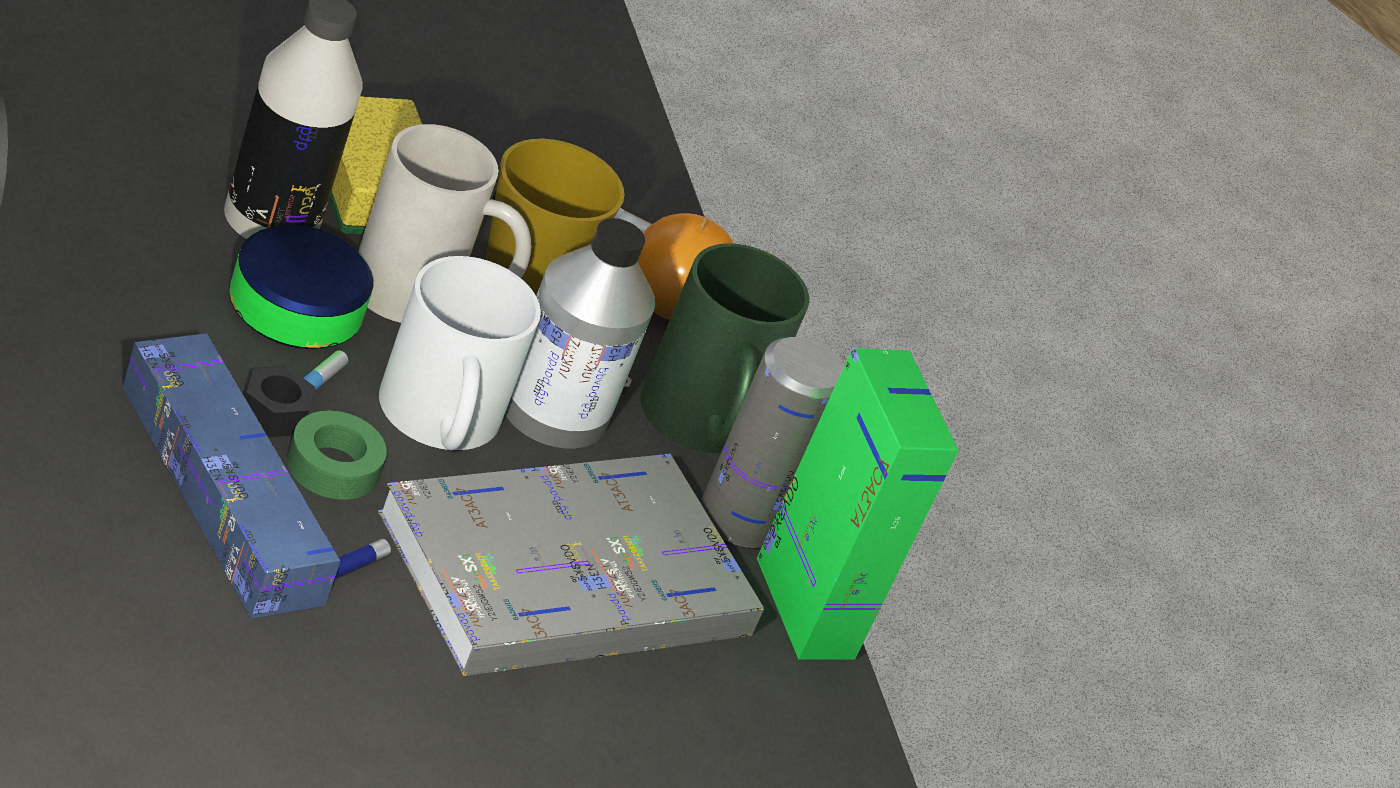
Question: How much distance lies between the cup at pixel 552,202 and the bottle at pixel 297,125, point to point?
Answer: 0.6 ft

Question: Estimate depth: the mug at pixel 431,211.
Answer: 6.3 ft

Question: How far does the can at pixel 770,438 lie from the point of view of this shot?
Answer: 6.1 ft

